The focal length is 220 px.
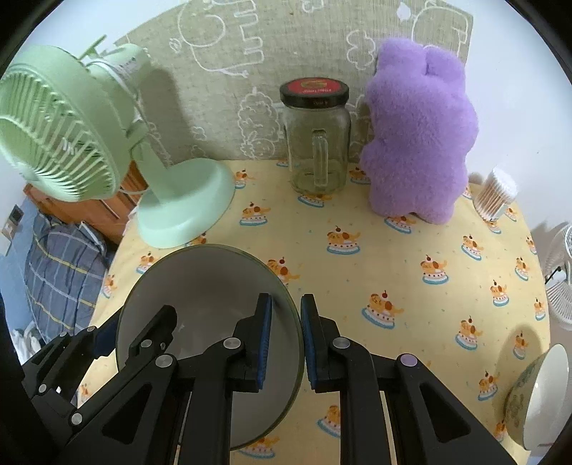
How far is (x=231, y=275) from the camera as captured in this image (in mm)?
142

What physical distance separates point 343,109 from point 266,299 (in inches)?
7.61

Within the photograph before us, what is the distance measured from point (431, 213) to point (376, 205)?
71 millimetres

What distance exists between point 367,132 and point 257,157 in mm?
183

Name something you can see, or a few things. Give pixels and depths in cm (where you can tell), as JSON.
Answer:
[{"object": "purple plush", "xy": [418, 136], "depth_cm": 16.9}, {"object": "green fan", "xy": [72, 143]}, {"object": "grey bowl", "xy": [200, 297], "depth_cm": 15.1}, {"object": "lidded glass jar", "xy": [318, 143]}, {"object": "yellow tablecloth", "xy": [358, 279], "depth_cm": 22.1}]

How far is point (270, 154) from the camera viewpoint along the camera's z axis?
1.121ft

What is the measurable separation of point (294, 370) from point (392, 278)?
16.1 centimetres

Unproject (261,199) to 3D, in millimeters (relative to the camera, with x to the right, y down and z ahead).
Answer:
(-31, -61, 292)

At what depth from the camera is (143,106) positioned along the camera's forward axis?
0.261 meters

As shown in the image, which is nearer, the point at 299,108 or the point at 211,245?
the point at 211,245

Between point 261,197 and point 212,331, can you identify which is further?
point 261,197

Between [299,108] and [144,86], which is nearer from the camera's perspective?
[299,108]

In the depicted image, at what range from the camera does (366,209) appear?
0.266 metres

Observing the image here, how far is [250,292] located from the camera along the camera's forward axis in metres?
0.139

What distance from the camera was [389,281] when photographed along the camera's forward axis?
0.214m

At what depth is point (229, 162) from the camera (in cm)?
34.5

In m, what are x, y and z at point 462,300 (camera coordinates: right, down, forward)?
(0.206, 0.064, 0.187)

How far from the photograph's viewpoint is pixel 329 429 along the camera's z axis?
147 mm
